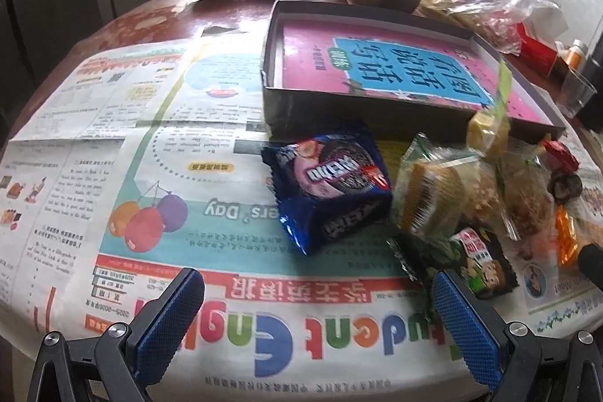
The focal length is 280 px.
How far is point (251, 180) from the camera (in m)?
0.17
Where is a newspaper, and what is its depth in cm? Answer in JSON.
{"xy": [295, 342], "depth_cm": 11.4}
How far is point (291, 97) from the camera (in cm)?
16.0
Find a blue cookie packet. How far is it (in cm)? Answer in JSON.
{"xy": [330, 181], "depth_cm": 13.6}
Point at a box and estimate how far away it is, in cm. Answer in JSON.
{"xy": [407, 75], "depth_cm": 25.0}
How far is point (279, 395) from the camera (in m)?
0.10
